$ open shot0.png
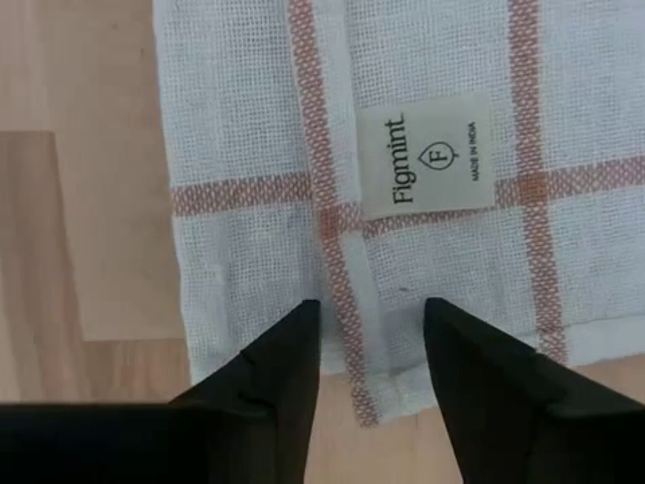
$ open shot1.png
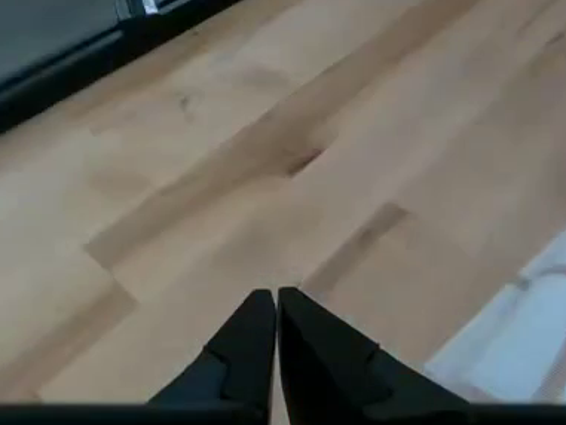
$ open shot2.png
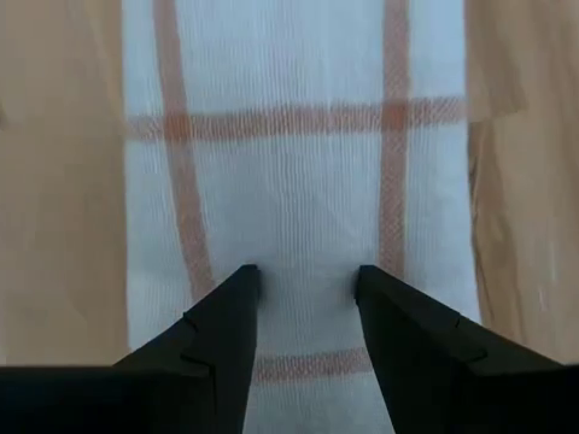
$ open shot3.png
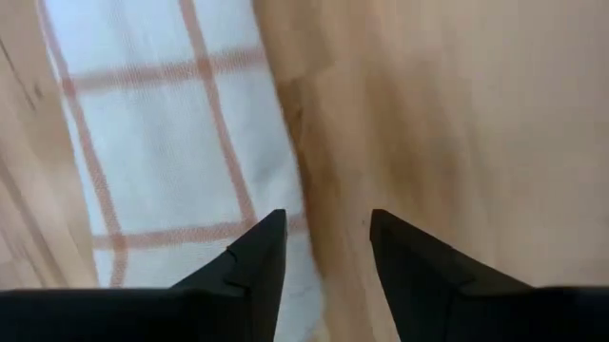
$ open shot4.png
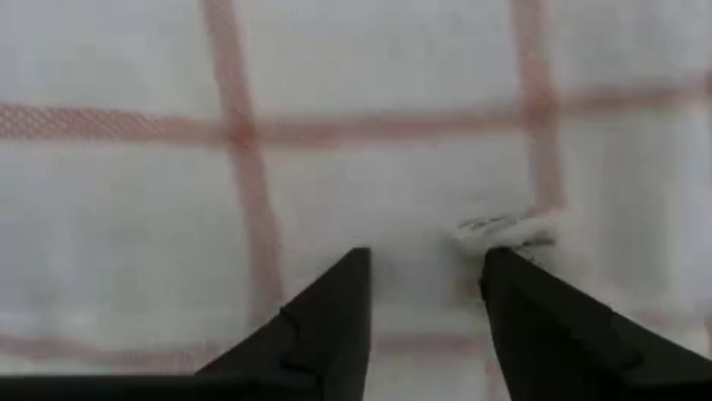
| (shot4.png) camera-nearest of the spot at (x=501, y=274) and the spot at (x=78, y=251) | spot at (x=501, y=274) |
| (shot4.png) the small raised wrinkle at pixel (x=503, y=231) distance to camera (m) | 0.11 |
